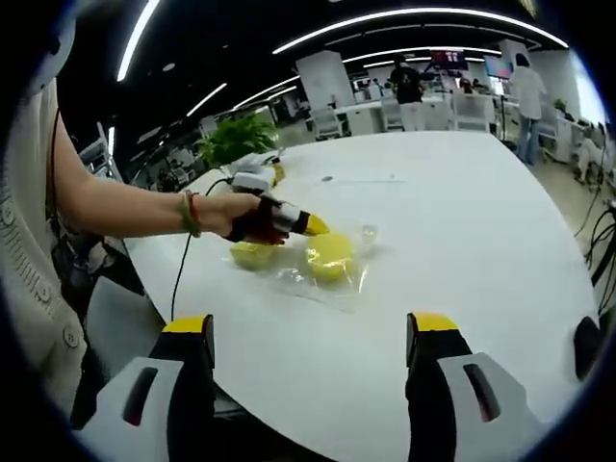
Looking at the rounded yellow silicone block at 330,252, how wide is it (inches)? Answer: 2.8
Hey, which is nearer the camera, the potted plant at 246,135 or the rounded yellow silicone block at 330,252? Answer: rounded yellow silicone block
